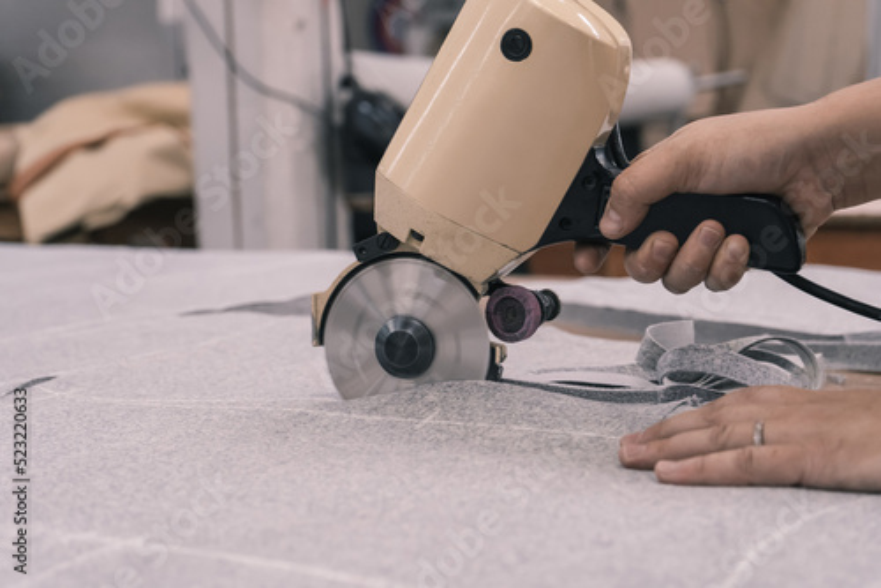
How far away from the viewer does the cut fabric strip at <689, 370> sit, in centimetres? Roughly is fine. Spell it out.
Eighty-three centimetres.

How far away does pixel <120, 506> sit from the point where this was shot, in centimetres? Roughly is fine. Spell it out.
Sixty-six centimetres.

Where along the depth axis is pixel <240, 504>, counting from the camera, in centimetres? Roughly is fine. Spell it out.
Sixty-six centimetres.

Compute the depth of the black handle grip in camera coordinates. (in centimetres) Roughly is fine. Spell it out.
Seventy-nine centimetres.

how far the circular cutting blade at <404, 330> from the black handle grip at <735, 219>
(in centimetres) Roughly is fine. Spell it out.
Twenty-one centimetres.

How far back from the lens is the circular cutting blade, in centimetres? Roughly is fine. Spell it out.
Seventy-nine centimetres.

